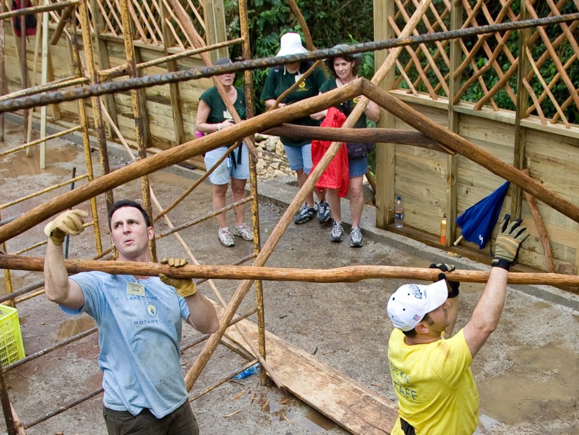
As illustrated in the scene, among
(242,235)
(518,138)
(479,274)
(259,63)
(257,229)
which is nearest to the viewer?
(259,63)

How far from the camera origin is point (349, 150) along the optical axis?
22.1ft

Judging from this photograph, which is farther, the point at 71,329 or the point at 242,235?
the point at 242,235

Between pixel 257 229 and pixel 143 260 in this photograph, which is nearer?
pixel 143 260

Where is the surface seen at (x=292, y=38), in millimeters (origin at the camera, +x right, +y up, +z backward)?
(25, 1357, -6527)

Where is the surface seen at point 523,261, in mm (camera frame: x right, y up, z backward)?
(1745, -331, -6334)

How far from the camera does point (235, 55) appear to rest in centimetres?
915

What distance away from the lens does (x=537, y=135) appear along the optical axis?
5.92 m

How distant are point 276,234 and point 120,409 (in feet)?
4.01

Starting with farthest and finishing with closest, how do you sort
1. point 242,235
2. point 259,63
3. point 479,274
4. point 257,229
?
point 242,235 → point 257,229 → point 479,274 → point 259,63

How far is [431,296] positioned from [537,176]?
10.7 feet

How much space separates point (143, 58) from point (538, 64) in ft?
14.7

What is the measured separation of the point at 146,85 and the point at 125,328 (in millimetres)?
1552

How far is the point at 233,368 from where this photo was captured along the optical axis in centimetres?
538

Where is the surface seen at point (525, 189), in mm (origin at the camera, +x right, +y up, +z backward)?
(743, 87, -2669)

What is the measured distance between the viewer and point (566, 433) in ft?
15.2

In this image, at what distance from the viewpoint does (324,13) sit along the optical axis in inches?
393

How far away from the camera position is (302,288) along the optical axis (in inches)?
254

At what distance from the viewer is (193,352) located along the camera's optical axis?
221 inches

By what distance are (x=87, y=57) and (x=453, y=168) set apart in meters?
3.19

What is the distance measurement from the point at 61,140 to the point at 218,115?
416cm

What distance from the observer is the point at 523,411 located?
4.86m

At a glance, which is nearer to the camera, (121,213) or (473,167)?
(121,213)
